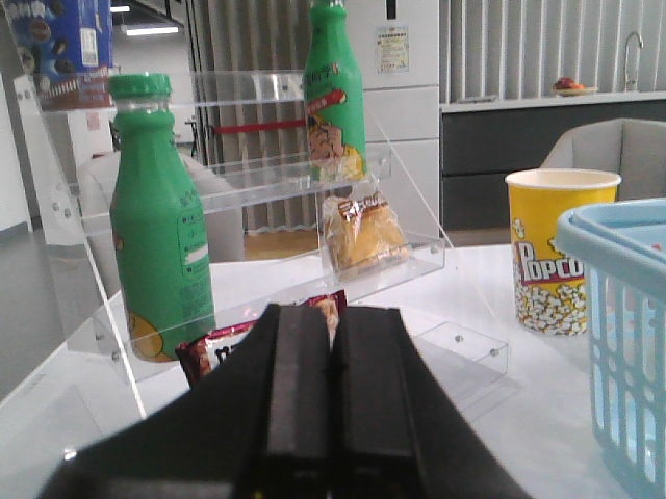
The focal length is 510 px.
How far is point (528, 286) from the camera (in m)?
0.600
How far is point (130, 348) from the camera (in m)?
0.375
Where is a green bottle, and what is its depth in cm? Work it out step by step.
Pixel: (158, 224)
Edge pixels: (112, 222), (201, 209)
Span in pixels = √((201 − 112)² + (222 − 209)²) = 90 px
True span ≈ 6.2 cm
Distance = focal length × true span / span in pixels = 510 × 6.2 / 90 = 35.1 cm
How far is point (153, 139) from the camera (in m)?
0.357
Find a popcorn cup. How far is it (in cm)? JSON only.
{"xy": [548, 283], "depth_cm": 58.0}
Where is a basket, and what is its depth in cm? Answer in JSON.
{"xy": [616, 238], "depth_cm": 31.7}
